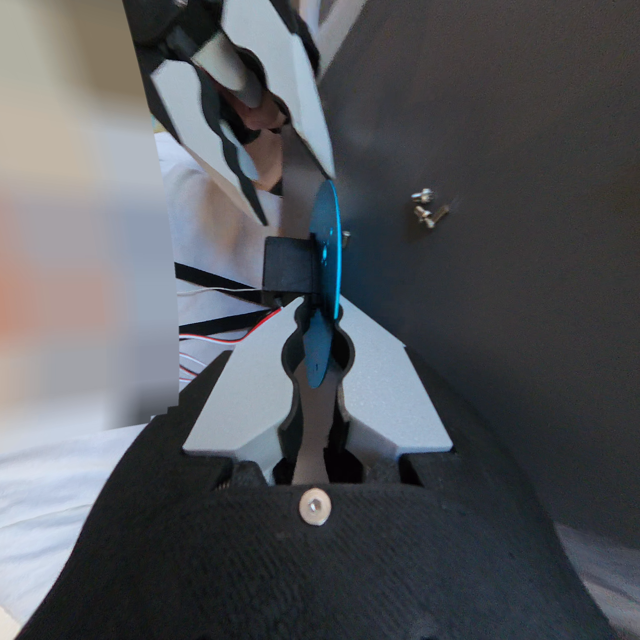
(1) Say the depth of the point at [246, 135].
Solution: 8.4 inches, roughly.
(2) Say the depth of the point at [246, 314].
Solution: 10.6 inches, roughly.
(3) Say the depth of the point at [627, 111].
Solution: 2.6 inches, roughly.
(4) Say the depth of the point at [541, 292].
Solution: 3.1 inches, roughly.
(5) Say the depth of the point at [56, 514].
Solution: 8.9 inches, roughly.
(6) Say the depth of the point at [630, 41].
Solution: 2.6 inches, roughly.
